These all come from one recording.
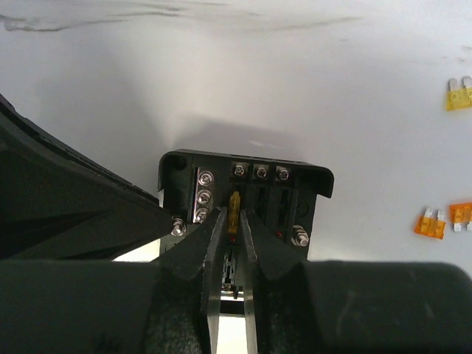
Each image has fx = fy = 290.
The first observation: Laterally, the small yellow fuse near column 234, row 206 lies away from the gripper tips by 0.4 cm to the right.
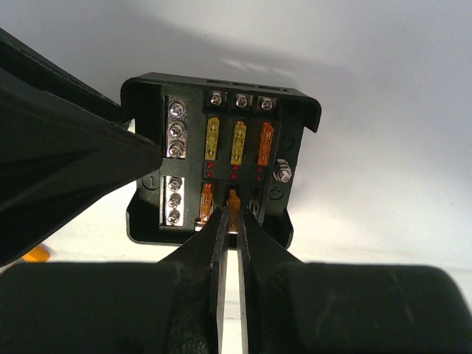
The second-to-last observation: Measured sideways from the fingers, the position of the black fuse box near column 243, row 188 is 0.9 cm to the right.
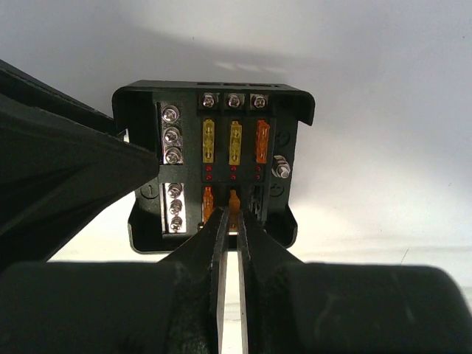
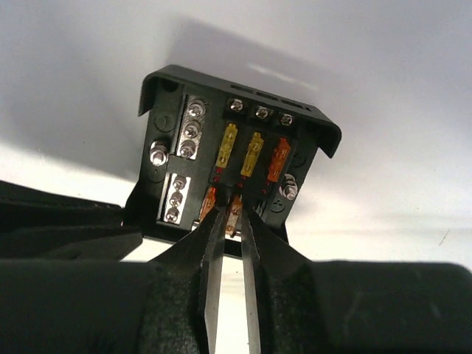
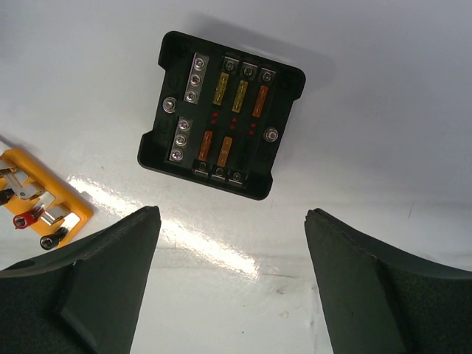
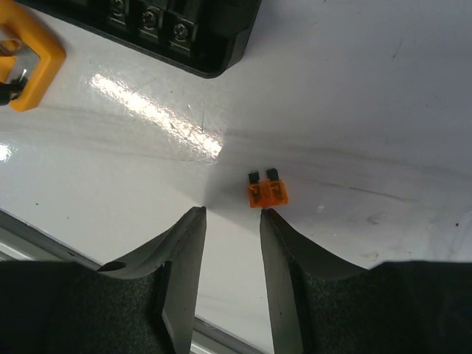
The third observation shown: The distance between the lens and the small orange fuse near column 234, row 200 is 14.8 cm.
